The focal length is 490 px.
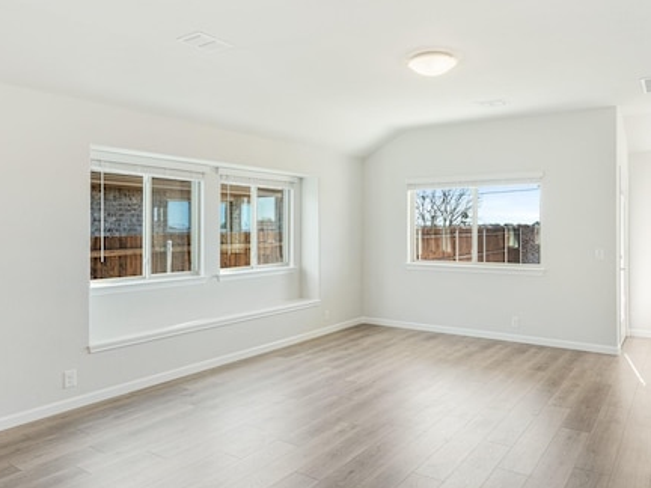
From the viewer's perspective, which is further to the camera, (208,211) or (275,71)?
(208,211)

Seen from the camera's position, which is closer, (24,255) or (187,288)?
(24,255)

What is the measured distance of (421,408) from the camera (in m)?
3.77

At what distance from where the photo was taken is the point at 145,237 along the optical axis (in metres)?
4.84

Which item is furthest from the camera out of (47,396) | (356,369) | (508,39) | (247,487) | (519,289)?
(519,289)

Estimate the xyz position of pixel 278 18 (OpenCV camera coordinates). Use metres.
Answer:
(-0.29, -1.39, 3.04)

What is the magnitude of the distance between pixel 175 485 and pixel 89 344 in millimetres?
1817

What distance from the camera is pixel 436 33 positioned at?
3.18m

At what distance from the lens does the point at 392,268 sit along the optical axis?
22.4ft

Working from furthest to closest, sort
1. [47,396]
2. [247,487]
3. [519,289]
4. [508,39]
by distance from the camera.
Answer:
1. [519,289]
2. [47,396]
3. [508,39]
4. [247,487]

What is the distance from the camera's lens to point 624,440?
308 centimetres

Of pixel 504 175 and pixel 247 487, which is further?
pixel 504 175

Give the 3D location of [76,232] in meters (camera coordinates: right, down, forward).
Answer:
(-1.94, -0.09, 4.04)

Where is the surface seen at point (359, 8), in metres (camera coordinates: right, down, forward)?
(0.20, -1.39, 2.85)

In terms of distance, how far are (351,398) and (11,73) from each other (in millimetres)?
3439

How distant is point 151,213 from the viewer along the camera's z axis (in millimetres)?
4877

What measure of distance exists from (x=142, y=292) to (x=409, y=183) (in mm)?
3636

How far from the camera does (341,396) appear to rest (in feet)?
13.5

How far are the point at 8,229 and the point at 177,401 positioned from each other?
5.82 ft

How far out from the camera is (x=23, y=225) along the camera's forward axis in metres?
3.74

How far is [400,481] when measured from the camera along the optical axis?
8.87 ft

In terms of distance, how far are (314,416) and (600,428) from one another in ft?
6.68

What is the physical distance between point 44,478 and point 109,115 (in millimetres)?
2724
